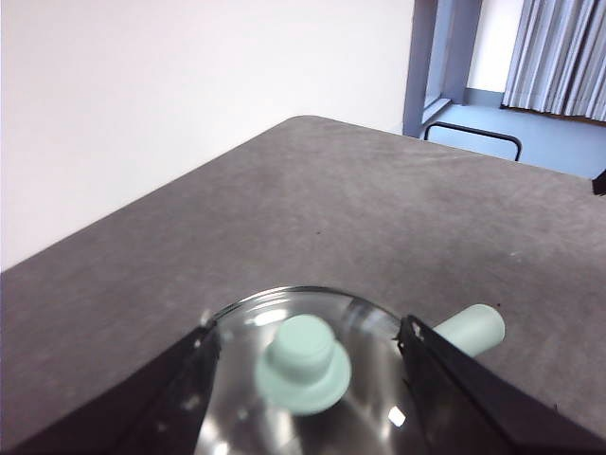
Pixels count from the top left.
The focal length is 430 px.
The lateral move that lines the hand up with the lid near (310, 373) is 0.1cm to the left.
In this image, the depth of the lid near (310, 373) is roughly 21.1cm.
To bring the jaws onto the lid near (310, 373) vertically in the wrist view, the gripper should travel 7.0cm down.
